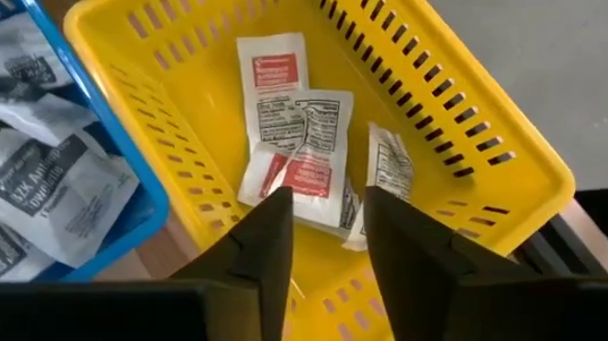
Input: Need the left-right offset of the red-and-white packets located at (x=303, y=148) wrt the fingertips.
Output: Left: 0.8cm.
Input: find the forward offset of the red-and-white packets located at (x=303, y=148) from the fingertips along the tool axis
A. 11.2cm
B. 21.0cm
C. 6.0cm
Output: C
